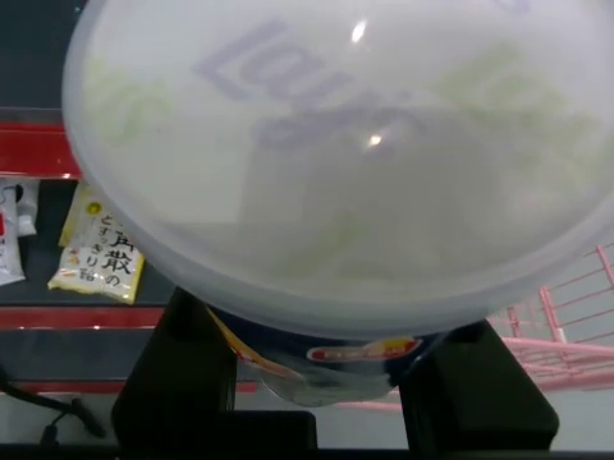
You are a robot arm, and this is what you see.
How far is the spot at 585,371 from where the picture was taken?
Approximately 54.2 cm.
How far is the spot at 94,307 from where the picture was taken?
Approximately 62.6 cm.
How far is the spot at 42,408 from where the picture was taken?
Approximately 95.5 cm.
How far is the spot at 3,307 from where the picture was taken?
Approximately 60.8 cm.
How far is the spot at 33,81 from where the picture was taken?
Approximately 28.2 cm.
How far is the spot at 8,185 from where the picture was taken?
Approximately 64.2 cm.
